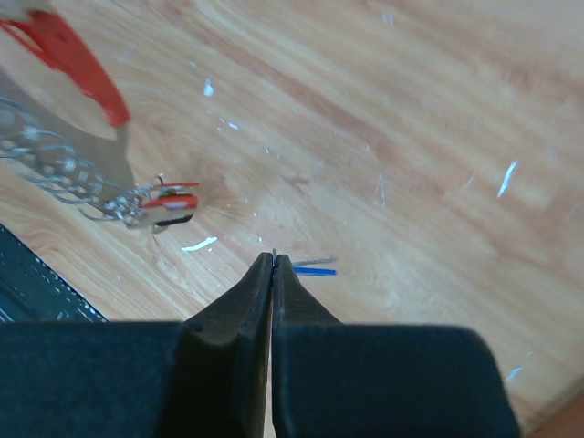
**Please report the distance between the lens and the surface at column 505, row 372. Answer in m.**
Roughly 0.256 m.

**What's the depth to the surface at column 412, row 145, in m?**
I'd say 0.275 m.

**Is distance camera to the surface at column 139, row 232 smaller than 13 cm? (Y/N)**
N

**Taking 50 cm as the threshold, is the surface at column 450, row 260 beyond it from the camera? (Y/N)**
N

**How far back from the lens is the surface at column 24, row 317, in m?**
It's 0.342 m away.

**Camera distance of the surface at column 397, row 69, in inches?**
The depth is 11.0 in.

